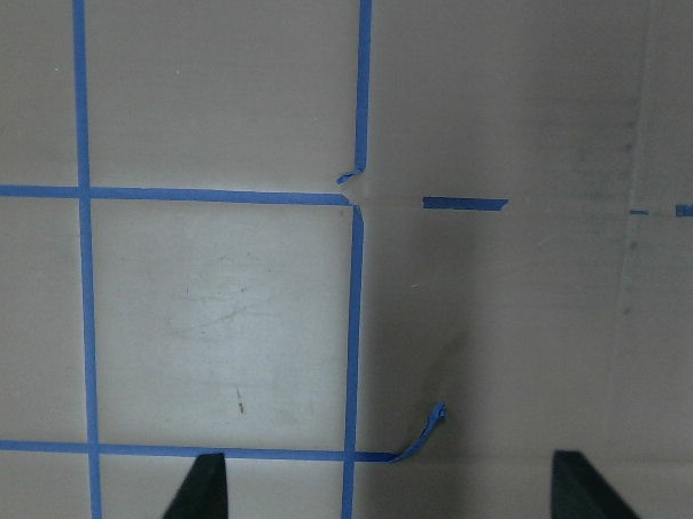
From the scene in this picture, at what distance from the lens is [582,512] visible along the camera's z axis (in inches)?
4.91

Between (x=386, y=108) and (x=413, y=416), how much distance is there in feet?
0.923

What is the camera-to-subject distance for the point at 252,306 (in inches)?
18.99

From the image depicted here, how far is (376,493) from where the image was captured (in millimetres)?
505

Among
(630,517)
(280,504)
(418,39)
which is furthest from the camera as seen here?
(280,504)

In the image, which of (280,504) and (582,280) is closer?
(582,280)

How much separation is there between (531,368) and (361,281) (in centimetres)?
17.7

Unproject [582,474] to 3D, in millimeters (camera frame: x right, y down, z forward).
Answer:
(58, 53, 128)

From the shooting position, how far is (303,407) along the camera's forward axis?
494mm

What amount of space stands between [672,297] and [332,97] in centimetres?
35.4

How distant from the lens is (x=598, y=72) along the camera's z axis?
1.484 ft

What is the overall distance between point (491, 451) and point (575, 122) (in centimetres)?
31.0

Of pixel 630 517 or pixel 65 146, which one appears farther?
pixel 65 146

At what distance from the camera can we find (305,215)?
18.55 inches

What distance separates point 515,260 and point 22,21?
47.4 centimetres

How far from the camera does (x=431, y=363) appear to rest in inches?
19.19

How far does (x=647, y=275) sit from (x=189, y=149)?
16.63 inches

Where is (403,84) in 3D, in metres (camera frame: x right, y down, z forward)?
(0.049, -0.151, 0.456)

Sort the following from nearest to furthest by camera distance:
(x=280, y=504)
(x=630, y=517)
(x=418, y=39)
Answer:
(x=630, y=517)
(x=418, y=39)
(x=280, y=504)

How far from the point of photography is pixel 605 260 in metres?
0.473

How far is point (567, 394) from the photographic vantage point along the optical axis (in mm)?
489

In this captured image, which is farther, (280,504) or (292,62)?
(280,504)

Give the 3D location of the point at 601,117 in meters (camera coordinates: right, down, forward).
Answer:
(0.221, -0.123, 0.457)
